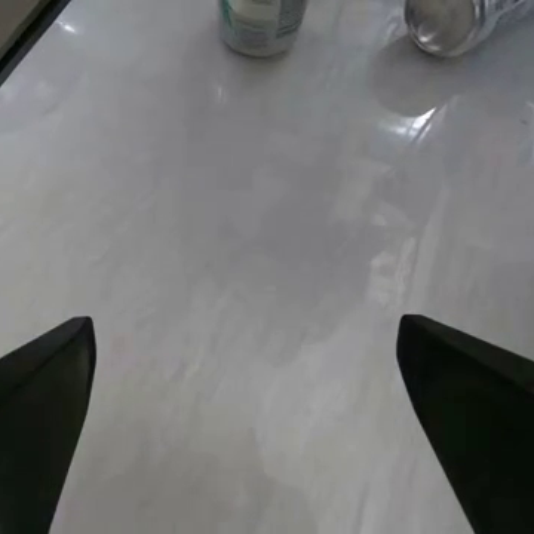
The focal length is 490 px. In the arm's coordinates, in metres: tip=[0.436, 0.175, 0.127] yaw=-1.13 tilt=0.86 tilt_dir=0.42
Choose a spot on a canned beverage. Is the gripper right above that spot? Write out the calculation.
Canned beverage: at (450, 24)
Going straight down, the gripper lands at: (218, 441)
Error right in the image: about 0.145 m
Error up in the image: about 0.238 m
Image right, in the arm's axes = (cos(yaw), sin(yaw)) = (cos(-1.13), sin(-1.13)) = (0.427, -0.904)
Image up, in the arm's axes = (-sin(yaw), cos(yaw)) = (0.904, 0.427)
Move = error right * image right + error up * image up = 0.145 * (0.427, -0.904) + 0.238 * (0.904, 0.427) = (0.277, -0.029) m
New position = tip + move = (0.436, 0.175) + (0.277, -0.029) = (0.713, 0.146) m
Length of the move = sqrt(0.277^2 + (-0.029)^2) = 0.279 m
Lined up (within 0.02 m)? 0.279 >= 0.02, so no
